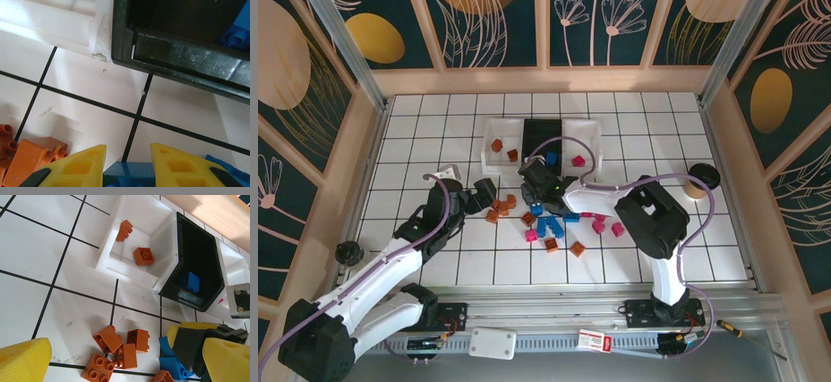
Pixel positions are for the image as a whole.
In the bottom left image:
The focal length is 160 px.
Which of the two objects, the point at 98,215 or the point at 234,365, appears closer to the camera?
the point at 234,365

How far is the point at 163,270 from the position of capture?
10.58 inches

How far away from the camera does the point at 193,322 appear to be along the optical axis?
0.25 meters

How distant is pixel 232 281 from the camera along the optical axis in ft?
1.34

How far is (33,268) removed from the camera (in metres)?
0.22

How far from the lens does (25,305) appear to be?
0.20 metres

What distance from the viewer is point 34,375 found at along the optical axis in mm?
78

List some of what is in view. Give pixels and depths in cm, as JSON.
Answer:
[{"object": "blue lego", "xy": [191, 281], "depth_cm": 32.9}]

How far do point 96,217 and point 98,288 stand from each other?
0.16m

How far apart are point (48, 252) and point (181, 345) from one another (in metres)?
0.24

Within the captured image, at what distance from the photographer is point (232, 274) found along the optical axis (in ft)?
1.35

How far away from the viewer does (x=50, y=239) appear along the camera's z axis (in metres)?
0.25

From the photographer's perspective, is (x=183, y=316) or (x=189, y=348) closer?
(x=189, y=348)

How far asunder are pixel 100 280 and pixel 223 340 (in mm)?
209

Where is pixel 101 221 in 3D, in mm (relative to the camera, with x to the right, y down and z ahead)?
(-47, -142, 320)

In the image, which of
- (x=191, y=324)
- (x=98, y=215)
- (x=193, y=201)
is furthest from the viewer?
(x=193, y=201)

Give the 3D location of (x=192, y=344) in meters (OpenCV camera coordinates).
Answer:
(0.087, 0.071, 0.196)

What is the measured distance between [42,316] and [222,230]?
668 mm
